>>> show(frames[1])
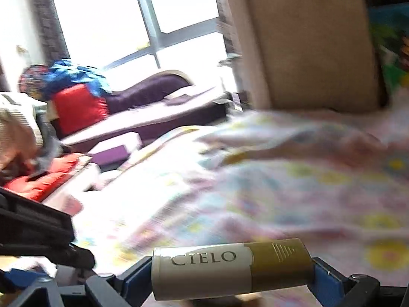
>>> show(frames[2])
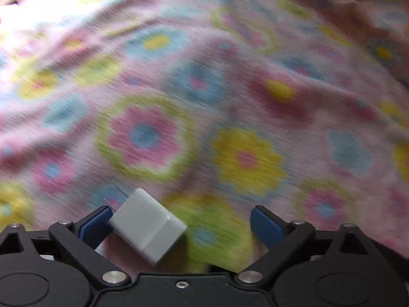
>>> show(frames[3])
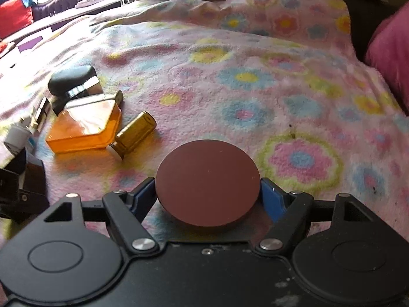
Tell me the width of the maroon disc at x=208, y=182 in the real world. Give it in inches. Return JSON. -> {"answer_in": 2.5}
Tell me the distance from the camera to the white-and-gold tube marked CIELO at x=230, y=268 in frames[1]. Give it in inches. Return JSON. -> {"answer_in": 4.7}
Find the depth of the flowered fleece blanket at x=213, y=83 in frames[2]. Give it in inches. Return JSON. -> {"answer_in": 7.3}
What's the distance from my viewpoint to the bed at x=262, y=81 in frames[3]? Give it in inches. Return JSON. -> {"answer_in": 10.3}
